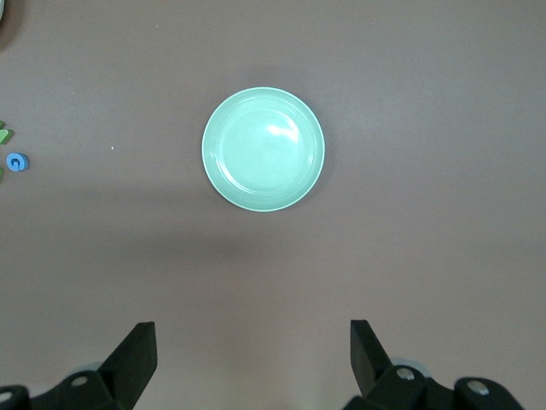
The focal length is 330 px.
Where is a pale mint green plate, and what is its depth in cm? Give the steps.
Location: (262, 138)
Opposite edges: (263, 87), (263, 211)
Apparent span = 211 - 87 = 124 px
Physical span ≈ 20.0 cm
Depth = focal length · physical span / apparent span = 330 · 20.0 / 124 = 53.2 cm
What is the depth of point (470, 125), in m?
0.53
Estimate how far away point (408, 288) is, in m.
0.59
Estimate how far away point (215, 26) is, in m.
0.52
